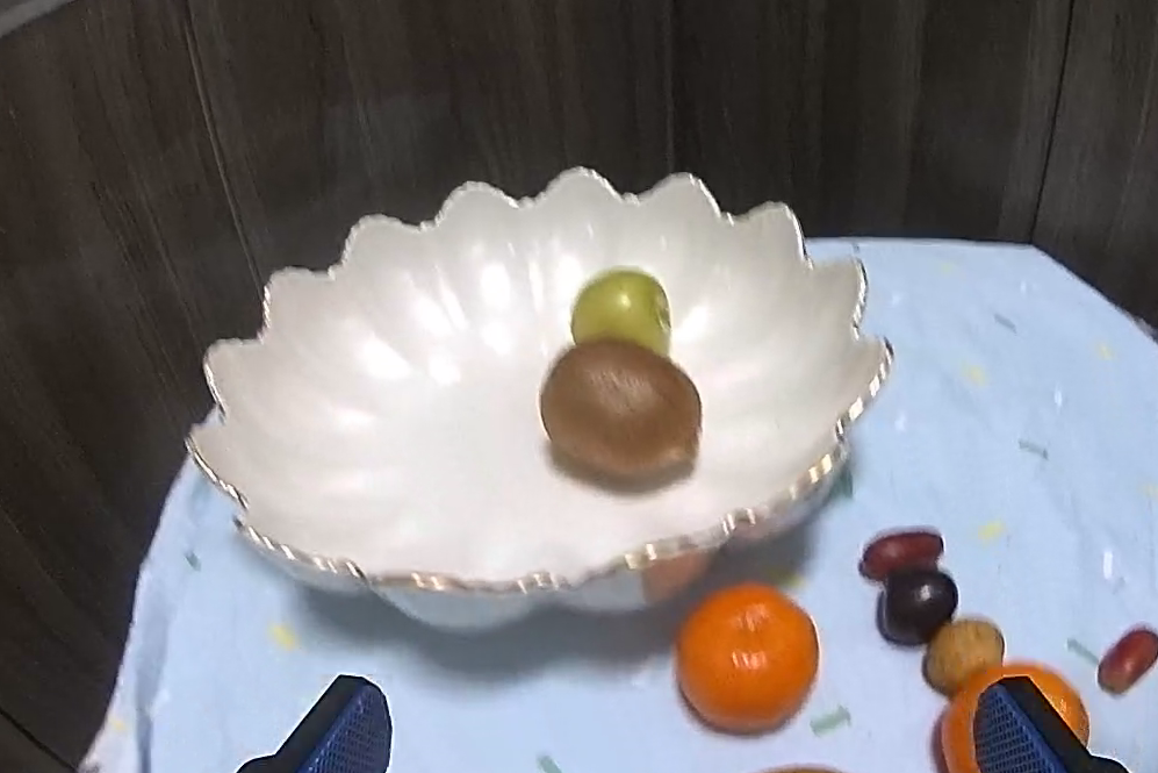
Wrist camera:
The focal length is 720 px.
Operator: How much is the width of the brown kiwi at pixel <621, 415>, in centimeters?
Robot: 6.2 cm
Operator: nearer the camera? the brown kiwi at pixel <621, 415> or the white scalloped bowl at pixel <376, 441>
Robot: the brown kiwi
